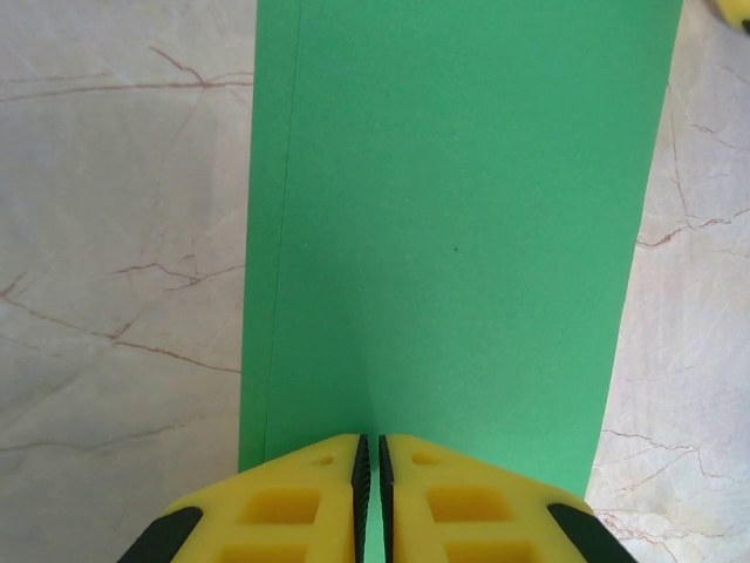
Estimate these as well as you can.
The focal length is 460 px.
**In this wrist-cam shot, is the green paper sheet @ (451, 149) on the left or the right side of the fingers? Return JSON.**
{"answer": "right"}

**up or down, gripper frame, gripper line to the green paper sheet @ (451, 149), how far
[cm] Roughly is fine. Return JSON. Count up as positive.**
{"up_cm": 6}

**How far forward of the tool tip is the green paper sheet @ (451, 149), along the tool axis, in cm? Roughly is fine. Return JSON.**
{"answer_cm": 2}

